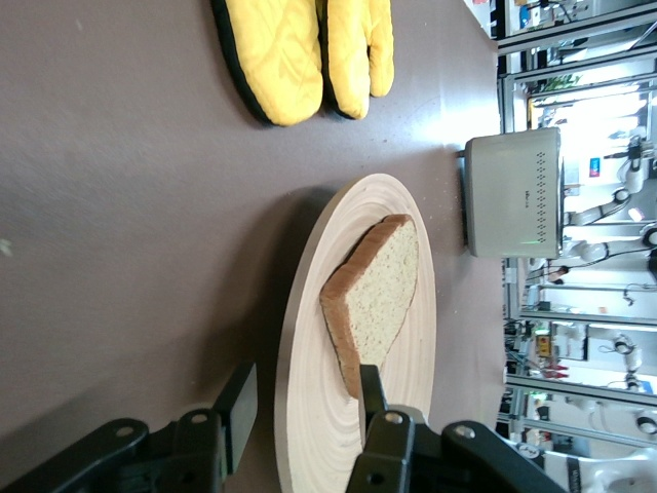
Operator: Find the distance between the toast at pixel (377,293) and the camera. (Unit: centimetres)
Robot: Looks like 32.0 cm.
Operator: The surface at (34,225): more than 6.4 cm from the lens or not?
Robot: yes
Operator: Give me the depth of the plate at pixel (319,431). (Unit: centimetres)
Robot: 27.8 cm.
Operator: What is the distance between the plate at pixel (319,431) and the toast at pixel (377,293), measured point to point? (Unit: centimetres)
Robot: My estimate is 11.2 cm.
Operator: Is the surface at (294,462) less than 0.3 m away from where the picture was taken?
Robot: yes
